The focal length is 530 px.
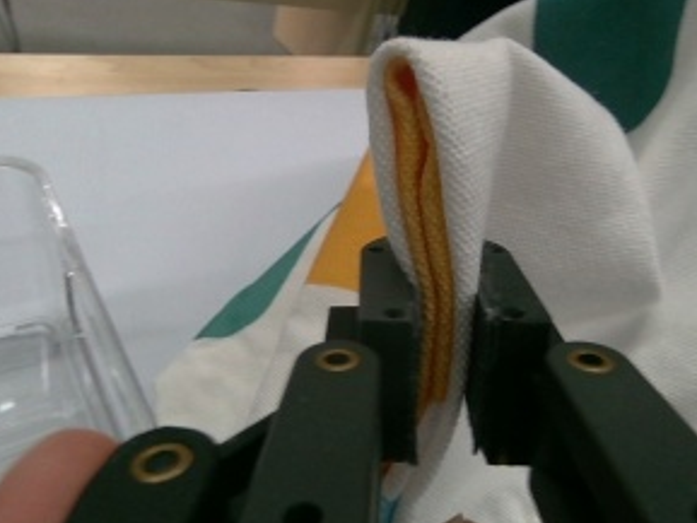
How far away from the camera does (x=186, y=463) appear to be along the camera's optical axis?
61 millimetres

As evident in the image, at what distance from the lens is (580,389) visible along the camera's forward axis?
0.216 ft

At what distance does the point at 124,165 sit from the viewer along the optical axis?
0.30 m

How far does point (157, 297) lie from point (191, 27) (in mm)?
2148

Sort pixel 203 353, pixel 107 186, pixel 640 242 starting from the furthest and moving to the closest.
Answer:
pixel 107 186
pixel 203 353
pixel 640 242

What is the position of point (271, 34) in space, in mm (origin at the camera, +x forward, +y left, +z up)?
(2264, 324, 964)

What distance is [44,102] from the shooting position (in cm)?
33.0

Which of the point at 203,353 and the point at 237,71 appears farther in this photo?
the point at 237,71

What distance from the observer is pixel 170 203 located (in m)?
0.29

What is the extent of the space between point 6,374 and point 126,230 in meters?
0.09

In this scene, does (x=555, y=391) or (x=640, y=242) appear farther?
(x=640, y=242)

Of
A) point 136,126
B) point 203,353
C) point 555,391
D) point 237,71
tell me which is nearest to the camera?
point 555,391

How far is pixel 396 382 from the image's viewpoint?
0.08m

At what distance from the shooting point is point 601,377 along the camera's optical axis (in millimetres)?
68

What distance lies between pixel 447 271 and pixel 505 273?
11mm

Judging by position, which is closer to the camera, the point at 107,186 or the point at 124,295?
the point at 124,295

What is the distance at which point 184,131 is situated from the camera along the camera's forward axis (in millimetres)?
343

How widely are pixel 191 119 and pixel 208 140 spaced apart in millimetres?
27

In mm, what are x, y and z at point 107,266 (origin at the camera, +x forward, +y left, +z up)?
(247, 111, -2)

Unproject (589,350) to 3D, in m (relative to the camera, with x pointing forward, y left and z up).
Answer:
(0.074, -0.035, -0.013)

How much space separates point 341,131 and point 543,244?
0.28 meters

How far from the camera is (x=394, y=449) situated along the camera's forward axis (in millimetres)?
81

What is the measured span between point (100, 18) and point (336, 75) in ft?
6.07
